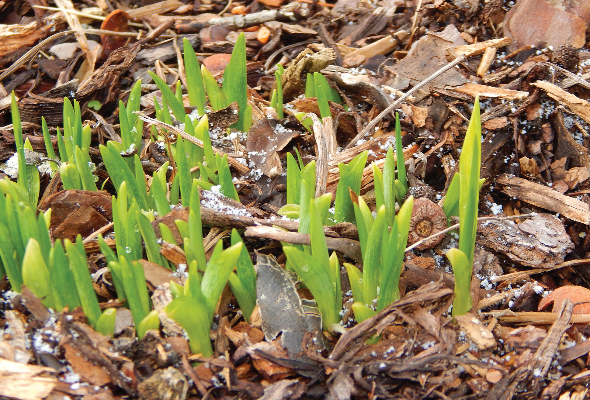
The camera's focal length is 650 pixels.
[INFO] lens-to-wood chip at pixel (490, 91) distance (cm): 38.6
[INFO] further back: the green shoot at pixel (468, 211) or the long thin branch at pixel (403, 98): long thin branch
[INFO] the piece of bark at pixel (305, 239) distance from lens (cm): 29.1
[INFO] the point at (320, 317) distance from viewpoint (cm): 29.1
[INFO] the splintered wood piece at pixel (323, 149) distance from viewpoint (cm): 35.1
[INFO] the wood knot at pixel (426, 223) observed depth (cm): 33.0
[INFO] camera range to the point at (128, 245) (cm): 29.4
